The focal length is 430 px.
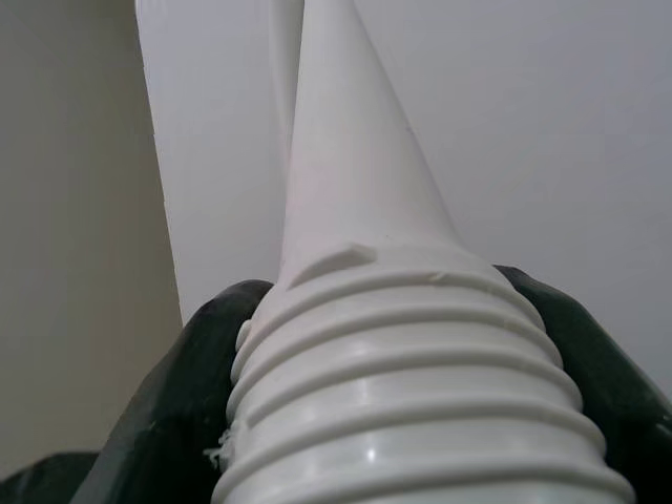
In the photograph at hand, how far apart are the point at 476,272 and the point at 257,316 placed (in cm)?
3.4

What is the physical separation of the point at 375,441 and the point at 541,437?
0.02 meters

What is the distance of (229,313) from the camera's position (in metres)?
0.07

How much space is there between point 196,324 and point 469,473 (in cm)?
4.5

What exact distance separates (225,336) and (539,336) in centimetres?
4.8

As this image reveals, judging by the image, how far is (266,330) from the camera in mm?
62

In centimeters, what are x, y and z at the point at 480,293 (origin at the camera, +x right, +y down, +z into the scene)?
(2.2, 0.7, 6.3)

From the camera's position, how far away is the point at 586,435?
60mm

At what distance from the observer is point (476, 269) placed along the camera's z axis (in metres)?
0.06

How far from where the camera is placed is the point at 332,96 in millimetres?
87

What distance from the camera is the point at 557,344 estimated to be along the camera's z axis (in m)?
0.07

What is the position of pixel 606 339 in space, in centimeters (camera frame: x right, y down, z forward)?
(4.3, 1.5, 6.7)

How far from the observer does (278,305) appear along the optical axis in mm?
62

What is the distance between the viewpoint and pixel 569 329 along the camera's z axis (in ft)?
0.22

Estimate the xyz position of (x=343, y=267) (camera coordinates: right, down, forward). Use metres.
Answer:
(0.001, 0.003, 0.062)

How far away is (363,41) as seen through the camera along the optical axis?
0.10 metres

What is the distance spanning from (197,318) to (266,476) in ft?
0.09

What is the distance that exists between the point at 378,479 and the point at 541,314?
0.04 metres
